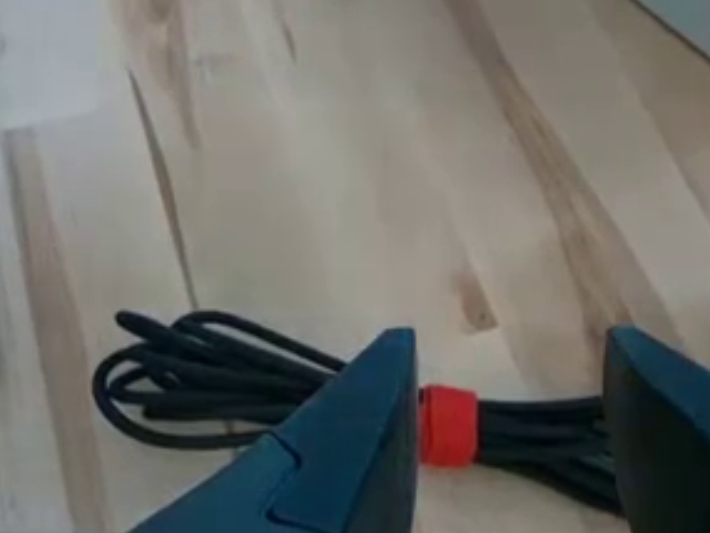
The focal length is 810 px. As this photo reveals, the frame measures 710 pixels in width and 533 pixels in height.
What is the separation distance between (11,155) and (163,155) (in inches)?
1.80

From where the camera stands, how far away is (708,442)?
0.075m

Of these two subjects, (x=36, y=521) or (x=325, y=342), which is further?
(x=325, y=342)

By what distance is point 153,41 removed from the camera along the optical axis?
11.35 inches

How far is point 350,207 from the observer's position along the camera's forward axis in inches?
10.48

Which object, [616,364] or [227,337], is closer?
[616,364]

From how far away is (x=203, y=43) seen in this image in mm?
289

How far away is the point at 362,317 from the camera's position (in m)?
0.251

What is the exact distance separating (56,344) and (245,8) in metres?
0.136

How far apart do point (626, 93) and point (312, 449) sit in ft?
0.842

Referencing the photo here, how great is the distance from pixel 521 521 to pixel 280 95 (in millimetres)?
160

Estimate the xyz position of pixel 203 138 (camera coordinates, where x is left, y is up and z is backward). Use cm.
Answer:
(4.9, 4.3, -27.3)

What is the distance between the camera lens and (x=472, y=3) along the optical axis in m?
0.305

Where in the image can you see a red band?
(444, 424)

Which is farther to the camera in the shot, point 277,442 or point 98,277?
point 98,277

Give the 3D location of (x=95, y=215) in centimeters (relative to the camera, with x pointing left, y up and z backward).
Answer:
(7.9, 1.6, -25.9)

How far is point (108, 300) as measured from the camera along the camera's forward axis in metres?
0.249

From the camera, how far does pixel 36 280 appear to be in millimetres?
250
